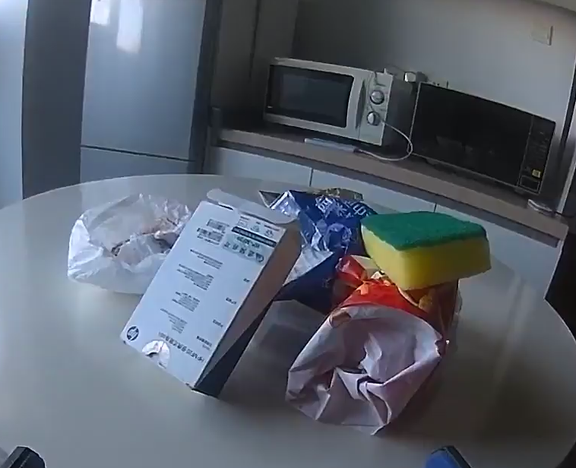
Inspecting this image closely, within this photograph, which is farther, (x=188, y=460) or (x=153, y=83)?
(x=153, y=83)

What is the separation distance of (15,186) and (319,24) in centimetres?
137.4

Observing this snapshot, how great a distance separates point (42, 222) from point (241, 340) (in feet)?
1.272

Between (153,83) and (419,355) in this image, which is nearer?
(419,355)

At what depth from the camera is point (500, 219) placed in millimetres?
1192

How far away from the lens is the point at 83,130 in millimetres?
1580

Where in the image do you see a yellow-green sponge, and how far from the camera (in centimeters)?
(425,250), 22.8 centimeters

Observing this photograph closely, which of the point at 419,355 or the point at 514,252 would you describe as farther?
the point at 514,252

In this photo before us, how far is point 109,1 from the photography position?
1411mm

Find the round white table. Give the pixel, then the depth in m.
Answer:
(45,355), 0.283 m

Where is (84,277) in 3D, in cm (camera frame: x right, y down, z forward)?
(-15.2, 2.9, 32.6)

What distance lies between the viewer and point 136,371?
286 mm

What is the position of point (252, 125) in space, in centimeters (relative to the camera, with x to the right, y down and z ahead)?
(-11.1, -36.5, 153.4)

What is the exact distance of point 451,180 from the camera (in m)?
1.264

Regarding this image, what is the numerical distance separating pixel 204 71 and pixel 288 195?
3.940ft

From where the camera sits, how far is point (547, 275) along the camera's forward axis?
1145 mm

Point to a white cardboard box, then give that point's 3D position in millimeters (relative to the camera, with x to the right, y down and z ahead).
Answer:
(209,298), at (-46, 38, 271)

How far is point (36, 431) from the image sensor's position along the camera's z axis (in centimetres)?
21.5

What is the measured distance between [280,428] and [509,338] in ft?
0.947

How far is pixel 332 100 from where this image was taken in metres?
1.472
